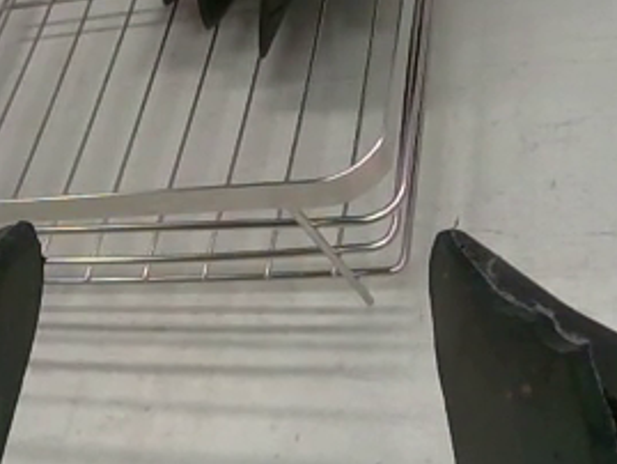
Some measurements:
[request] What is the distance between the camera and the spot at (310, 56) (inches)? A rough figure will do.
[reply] 19 in
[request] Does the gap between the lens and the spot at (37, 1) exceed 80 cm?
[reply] nope
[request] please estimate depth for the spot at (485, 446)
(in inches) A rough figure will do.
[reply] 5 in
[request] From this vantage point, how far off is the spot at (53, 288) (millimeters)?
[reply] 447 mm
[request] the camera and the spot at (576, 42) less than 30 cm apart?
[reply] nope
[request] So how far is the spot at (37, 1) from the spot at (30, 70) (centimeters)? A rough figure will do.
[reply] 7 cm
